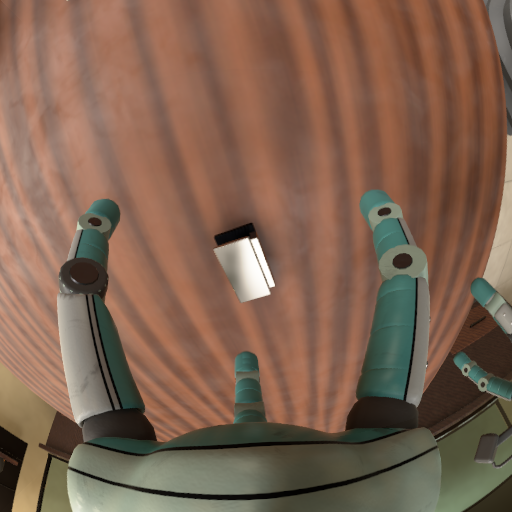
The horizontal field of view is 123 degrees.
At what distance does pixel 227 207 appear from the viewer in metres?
0.184

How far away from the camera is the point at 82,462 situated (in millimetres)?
23

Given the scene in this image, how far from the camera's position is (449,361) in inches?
52.89

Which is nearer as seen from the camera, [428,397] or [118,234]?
[118,234]

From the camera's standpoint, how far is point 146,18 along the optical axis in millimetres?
98

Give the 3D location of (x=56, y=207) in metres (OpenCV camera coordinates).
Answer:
(-0.187, -0.046, 0.166)

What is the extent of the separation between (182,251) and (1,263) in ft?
0.901

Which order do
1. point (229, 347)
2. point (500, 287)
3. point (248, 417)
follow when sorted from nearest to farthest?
point (248, 417) → point (229, 347) → point (500, 287)

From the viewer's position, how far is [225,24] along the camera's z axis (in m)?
0.110

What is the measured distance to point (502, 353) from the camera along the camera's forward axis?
1114 millimetres

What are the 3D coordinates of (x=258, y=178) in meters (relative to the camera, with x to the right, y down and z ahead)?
(0.002, -0.059, 0.174)

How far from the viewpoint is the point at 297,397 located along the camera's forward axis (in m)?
0.363

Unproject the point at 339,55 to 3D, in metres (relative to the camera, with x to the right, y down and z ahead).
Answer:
(0.062, -0.149, 0.125)

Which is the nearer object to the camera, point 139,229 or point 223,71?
point 223,71

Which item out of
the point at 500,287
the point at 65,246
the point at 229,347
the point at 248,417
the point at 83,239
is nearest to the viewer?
the point at 83,239

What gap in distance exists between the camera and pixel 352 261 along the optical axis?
8.67 inches

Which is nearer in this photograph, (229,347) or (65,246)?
(65,246)

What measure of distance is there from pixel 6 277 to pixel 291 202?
1.241ft

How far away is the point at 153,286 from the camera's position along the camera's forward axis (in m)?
0.218

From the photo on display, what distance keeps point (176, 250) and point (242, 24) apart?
19.1 cm

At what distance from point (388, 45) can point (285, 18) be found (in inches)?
3.38

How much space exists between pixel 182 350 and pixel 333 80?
31.9 centimetres

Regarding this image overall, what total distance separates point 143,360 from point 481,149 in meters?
0.497
